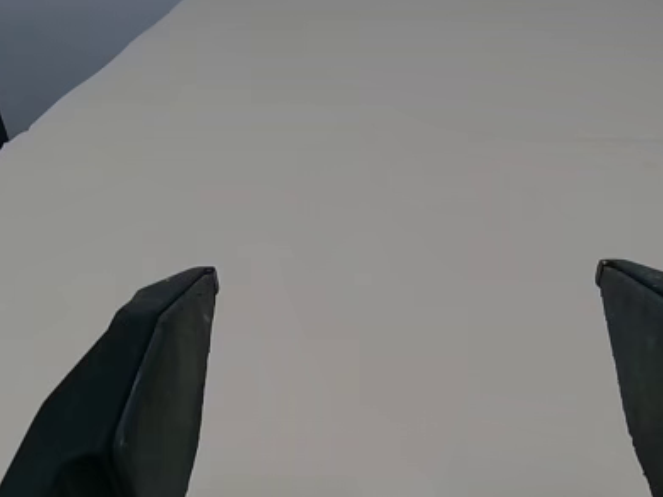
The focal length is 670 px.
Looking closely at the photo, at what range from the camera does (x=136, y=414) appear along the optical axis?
0.287 feet

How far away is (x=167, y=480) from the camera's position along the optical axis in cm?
9.6

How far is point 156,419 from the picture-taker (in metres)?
0.094

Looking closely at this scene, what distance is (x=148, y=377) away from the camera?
0.093 metres

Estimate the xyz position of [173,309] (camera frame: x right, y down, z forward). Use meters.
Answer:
(-0.025, 0.010, 0.107)

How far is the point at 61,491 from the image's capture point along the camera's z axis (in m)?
0.076

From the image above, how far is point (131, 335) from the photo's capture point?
0.325 ft

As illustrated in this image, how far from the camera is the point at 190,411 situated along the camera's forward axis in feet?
0.363

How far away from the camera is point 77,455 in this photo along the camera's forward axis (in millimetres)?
78

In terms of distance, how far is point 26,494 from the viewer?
7.4 centimetres
